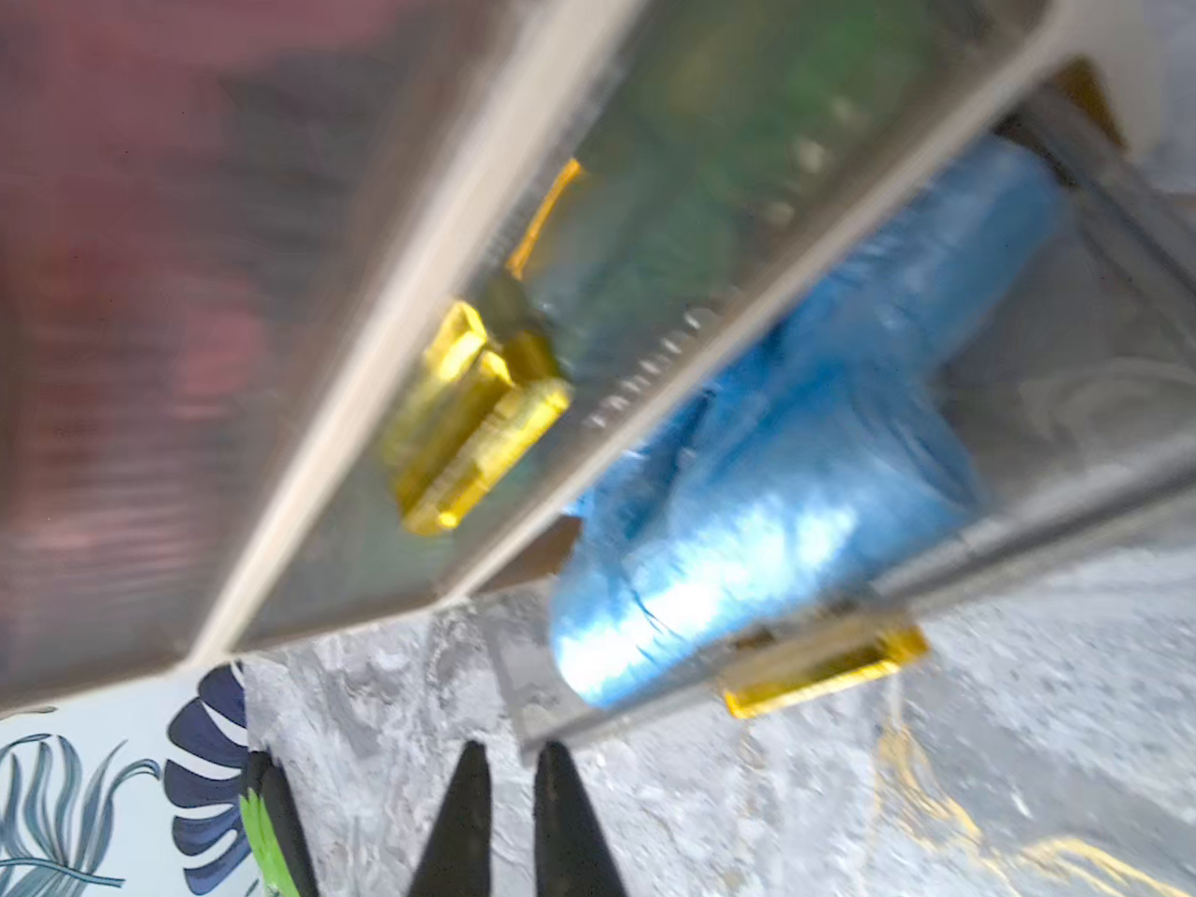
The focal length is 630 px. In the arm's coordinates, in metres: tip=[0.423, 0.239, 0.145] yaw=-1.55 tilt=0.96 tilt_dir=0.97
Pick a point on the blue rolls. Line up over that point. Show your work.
Blue rolls: at (765, 476)
Spot straight below the gripper: (875, 622)
Error right in the picture: about 0.009 m (as if seen from straight overhead; perspective puts the point's pixel left of the landing spot)
Error up in the picture: about 0.043 m
Picture right, in the arm's axes = (cos(yaw), sin(yaw)) = (cos(-1.55), sin(-1.55)) = (0.021, -1.000)
Picture up, in the arm's axes = (-sin(yaw), cos(yaw)) = (1.000, 0.021)
Move = error right * picture right + error up * picture up = 0.009 * (0.021, -1.000) + 0.043 * (1.000, 0.021) = (0.043, -0.008) m
New position = tip + move = (0.423, 0.239) + (0.043, -0.008) = (0.466, 0.231) m
Length of the move = sqrt(0.043^2 + (-0.008)^2) = 0.044 m
Lined up to begin with (within 0.02 m)? 0.044 >= 0.02, so no
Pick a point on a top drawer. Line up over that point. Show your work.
Top drawer: at (37, 213)
Spot straight below the gripper: (875, 622)
Error right in the picture: about -0.016 m
Error up in the picture: about 0.072 m
Picture right, in the arm's axes = (cos(yaw), sin(yaw)) = (cos(-1.55), sin(-1.55)) = (0.021, -1.000)
Picture up, in the arm's axes = (-sin(yaw), cos(yaw)) = (1.000, 0.021)
Move = error right * picture right + error up * picture up = -0.016 * (0.021, -1.000) + 0.072 * (1.000, 0.021) = (0.072, 0.018) m
New position = tip + move = (0.423, 0.239) + (0.072, 0.018) = (0.495, 0.257) m
Length of the move = sqrt(0.072^2 + 0.018^2) = 0.074 m
Lined up to begin with (within 0.02 m)? 0.074 >= 0.02, so no
